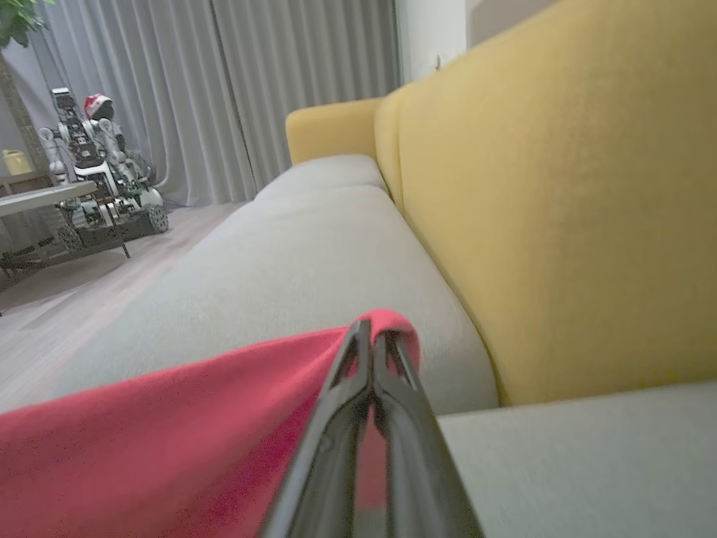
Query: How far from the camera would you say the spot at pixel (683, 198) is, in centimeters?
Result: 24.4 cm
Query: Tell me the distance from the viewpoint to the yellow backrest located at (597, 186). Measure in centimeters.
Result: 25.7 cm
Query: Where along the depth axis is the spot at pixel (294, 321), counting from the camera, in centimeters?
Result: 45.1 cm
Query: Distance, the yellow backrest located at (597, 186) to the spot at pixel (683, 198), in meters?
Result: 0.055 m
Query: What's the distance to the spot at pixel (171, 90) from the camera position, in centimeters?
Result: 299.8 cm
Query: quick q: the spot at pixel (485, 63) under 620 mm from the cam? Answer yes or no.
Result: yes
